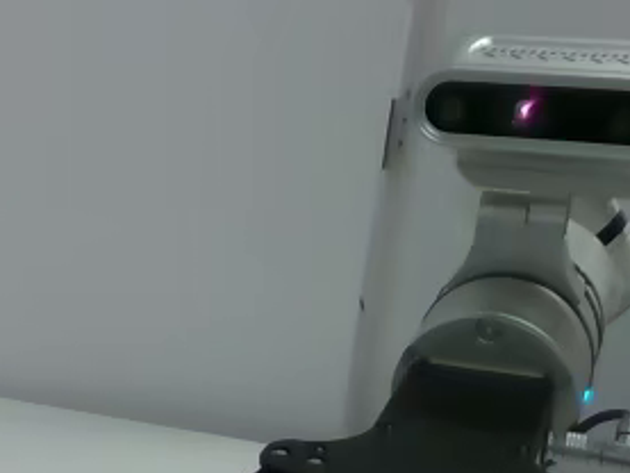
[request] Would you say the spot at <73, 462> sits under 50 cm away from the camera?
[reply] no
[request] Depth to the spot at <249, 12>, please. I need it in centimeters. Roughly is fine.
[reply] 85
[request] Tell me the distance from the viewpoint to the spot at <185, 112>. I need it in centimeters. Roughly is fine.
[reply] 86
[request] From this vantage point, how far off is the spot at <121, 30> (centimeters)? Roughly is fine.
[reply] 85
